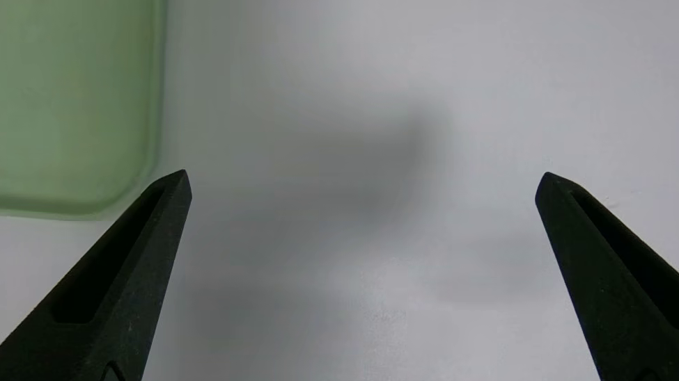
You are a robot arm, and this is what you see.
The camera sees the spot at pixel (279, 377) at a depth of 21.1 cm.
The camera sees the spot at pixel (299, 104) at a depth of 20.4 cm.
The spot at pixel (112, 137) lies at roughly 20.1 cm from the camera.
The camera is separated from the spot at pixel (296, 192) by 20.6 cm.
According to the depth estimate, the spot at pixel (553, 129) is 20.7 cm from the camera.
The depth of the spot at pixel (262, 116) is 20.4 cm.
